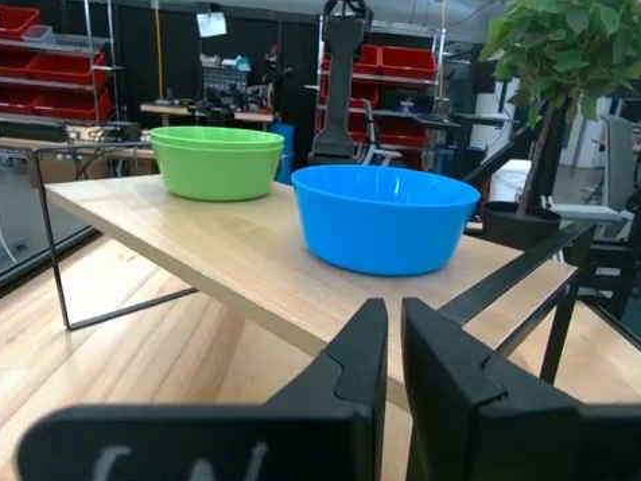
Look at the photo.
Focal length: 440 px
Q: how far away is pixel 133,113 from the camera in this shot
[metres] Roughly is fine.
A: I'd estimate 3.81 m.
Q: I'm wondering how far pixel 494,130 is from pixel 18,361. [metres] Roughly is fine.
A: 3.60 m
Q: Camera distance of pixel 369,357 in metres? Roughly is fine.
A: Roughly 0.07 m.
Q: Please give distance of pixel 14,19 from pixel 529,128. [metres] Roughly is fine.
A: 4.45 m or so.
